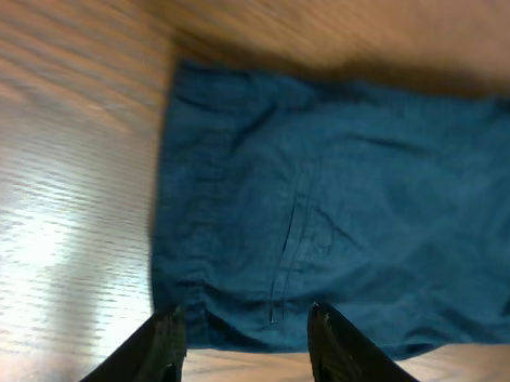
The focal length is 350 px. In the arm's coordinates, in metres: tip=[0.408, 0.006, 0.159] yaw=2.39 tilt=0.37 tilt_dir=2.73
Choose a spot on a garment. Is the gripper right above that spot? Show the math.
Garment: at (380, 200)
Spot straight below the gripper: (163, 168)
Error right in the image: about 0.185 m
Error up in the image: about -0.042 m
Image right, in the arm's axes = (cos(yaw), sin(yaw)) = (cos(2.39), sin(2.39)) = (-0.731, 0.683)
Image up, in the arm's axes = (-sin(yaw), cos(yaw)) = (-0.683, -0.731)
Move = error right * image right + error up * image up = 0.185 * (-0.731, 0.683) + (-0.042) * (-0.683, -0.731) = (-0.107, 0.157) m
New position = tip + move = (0.408, 0.006) + (-0.107, 0.157) = (0.301, 0.163) m
Length of the move = sqrt((-0.107)^2 + 0.157^2) = 0.190 m
Lined up (within 0.02 m)? 0.190 >= 0.02, so no
